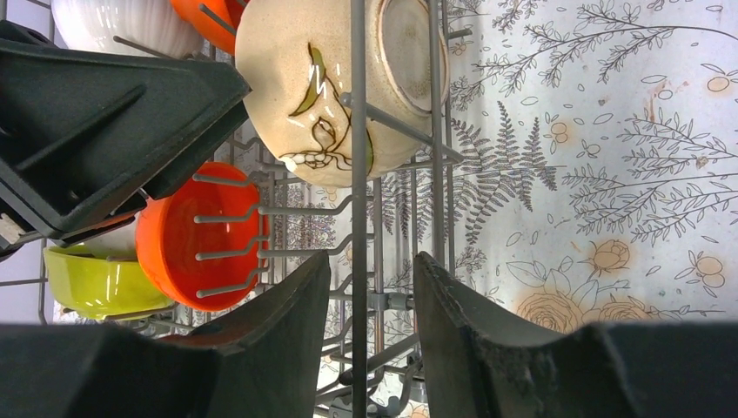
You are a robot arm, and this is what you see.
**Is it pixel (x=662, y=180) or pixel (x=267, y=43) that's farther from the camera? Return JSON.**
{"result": "pixel (x=662, y=180)"}

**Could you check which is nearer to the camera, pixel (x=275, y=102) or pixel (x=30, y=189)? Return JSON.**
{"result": "pixel (x=30, y=189)"}

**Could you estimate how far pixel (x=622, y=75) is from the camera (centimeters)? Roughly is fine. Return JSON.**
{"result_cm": 22}

